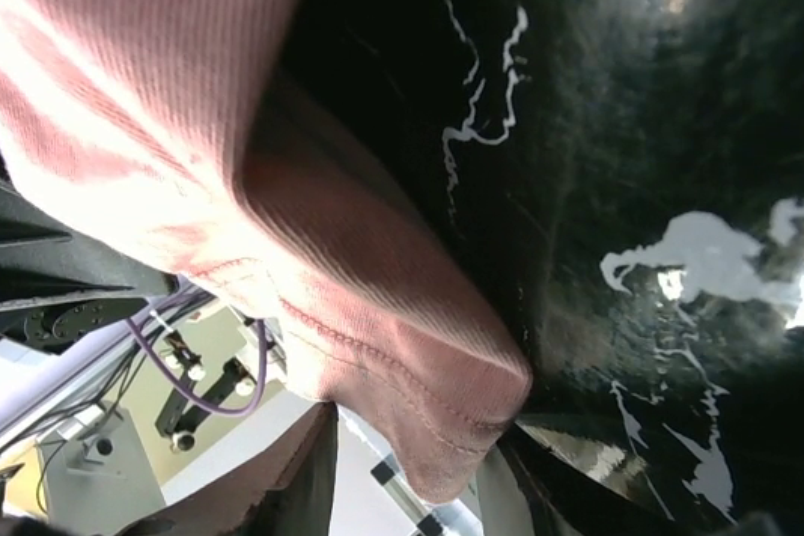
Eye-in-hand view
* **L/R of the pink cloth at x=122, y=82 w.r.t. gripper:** Left
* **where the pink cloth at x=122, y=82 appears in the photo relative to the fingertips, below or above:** Above
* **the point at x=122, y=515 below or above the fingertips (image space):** Below
